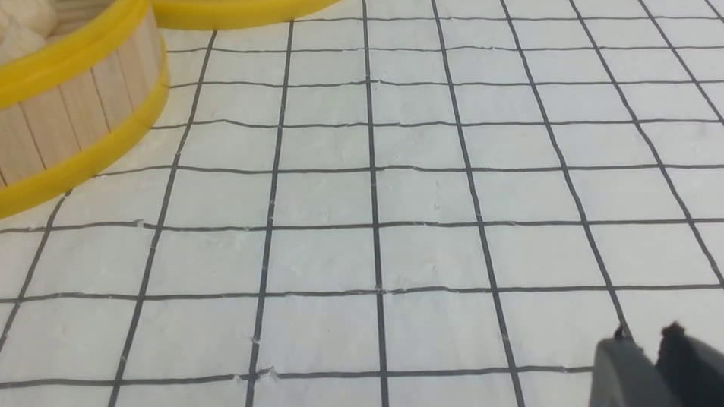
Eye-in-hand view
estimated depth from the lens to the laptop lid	Not in view
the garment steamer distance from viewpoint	Not in this picture
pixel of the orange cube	Not visible
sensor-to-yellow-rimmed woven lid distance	0.438 metres
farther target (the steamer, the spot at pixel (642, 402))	The steamer
